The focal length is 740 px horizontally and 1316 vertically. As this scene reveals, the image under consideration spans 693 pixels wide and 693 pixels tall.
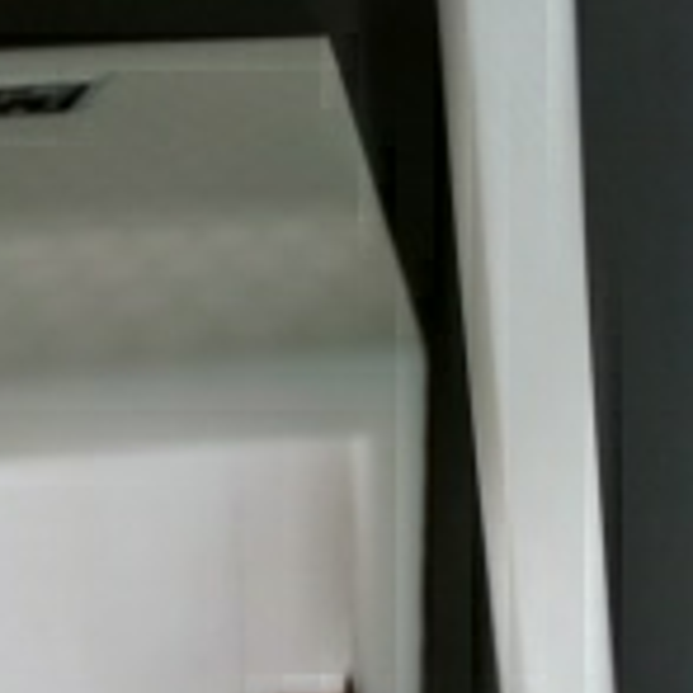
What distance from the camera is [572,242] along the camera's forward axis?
0.156 m

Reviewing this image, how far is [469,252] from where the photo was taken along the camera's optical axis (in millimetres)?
180

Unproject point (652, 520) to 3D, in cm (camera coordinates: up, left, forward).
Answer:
(-2.7, -8.3, 20.4)

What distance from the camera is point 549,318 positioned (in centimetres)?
15.9

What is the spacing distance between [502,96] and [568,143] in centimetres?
1.5

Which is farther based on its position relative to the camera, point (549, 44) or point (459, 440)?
point (459, 440)

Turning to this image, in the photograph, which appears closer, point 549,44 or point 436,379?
point 549,44

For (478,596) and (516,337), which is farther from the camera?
(478,596)

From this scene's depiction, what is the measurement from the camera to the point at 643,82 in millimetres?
183

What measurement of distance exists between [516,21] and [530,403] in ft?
0.150

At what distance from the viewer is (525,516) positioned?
0.167m

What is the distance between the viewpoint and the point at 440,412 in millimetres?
192

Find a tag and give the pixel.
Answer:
(16, 106)

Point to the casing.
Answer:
[77,271]

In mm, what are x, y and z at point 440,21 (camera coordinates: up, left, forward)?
(43, -22, 174)

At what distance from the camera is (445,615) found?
0.203 metres

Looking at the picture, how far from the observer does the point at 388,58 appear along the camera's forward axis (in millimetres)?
176

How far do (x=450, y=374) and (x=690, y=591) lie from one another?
79 mm
